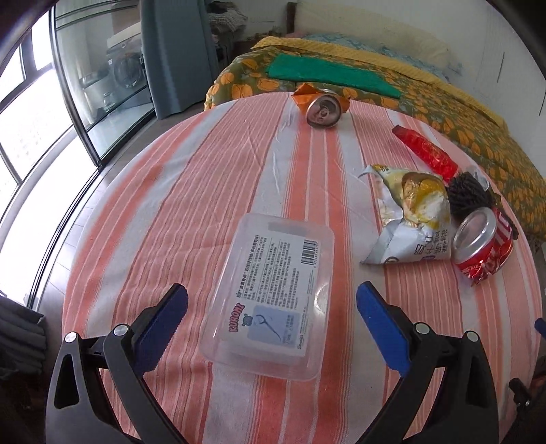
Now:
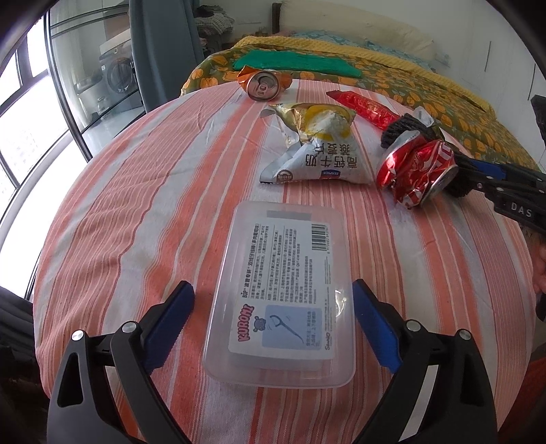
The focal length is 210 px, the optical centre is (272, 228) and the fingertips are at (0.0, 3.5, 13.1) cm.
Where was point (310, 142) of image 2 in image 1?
[420, 228]
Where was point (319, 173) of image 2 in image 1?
[420, 258]
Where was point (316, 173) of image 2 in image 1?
[418, 258]
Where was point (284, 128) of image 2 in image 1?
[387, 198]
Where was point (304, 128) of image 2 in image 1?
[415, 210]
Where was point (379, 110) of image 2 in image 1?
[441, 158]
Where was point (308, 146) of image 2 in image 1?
[418, 234]
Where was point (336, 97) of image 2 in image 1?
[402, 138]
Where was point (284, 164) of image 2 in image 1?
[389, 246]
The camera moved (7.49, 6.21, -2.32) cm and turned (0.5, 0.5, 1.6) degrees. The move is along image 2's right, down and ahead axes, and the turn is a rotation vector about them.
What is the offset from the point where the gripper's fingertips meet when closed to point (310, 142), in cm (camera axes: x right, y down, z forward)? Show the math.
Same point in image 1: (420, 228)
Lens distortion: too large to triangulate
Estimated depth ≈ 14.4 cm
Right of the camera ≈ 2.8 cm
Down from the camera ≈ -6.4 cm
Offset = (right, down, depth) − fingertips = (2.8, -6.4, 14.4) − (0.0, 3.5, 13.1) = (2.8, -9.9, 1.3) cm
Between the fingers? no
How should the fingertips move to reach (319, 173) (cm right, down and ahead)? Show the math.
Same point in image 1: (420, 258)
Lens distortion: too large to triangulate
Estimated depth ≈ 15.1 cm
Right of the camera ≈ 3.5 cm
Down from the camera ≈ -4.2 cm
Offset = (right, down, depth) − fingertips = (3.5, -4.2, 15.1) − (0.0, 3.5, 13.1) = (3.5, -7.7, 2.0) cm
Between the fingers? no
